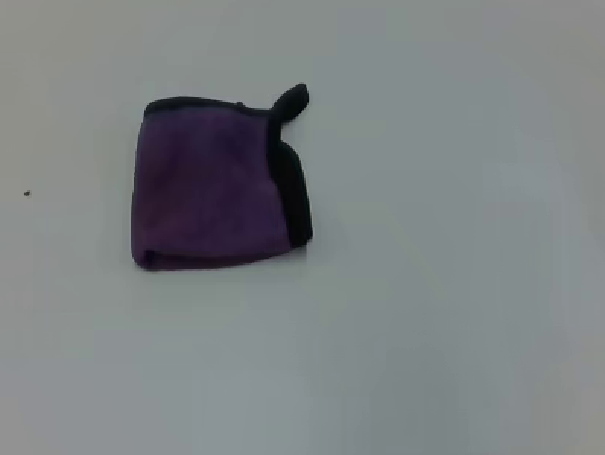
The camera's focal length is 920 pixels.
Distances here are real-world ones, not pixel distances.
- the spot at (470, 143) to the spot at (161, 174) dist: 8.1 inches
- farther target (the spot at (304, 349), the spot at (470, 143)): the spot at (470, 143)
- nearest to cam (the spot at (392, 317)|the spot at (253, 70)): the spot at (392, 317)
